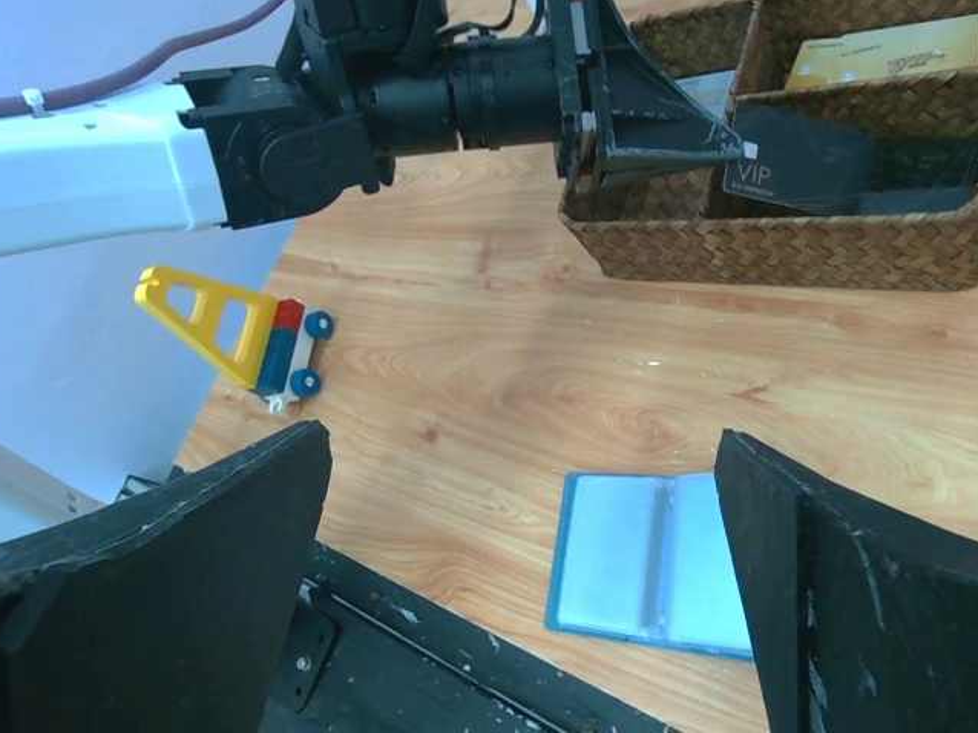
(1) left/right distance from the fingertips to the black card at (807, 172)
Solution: Right 154 mm
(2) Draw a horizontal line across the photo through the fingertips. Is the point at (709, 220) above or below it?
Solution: Above
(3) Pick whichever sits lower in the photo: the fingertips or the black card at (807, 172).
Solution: The fingertips
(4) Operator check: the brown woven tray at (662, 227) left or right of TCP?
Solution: Right
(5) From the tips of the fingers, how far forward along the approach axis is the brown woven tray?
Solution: 255 mm
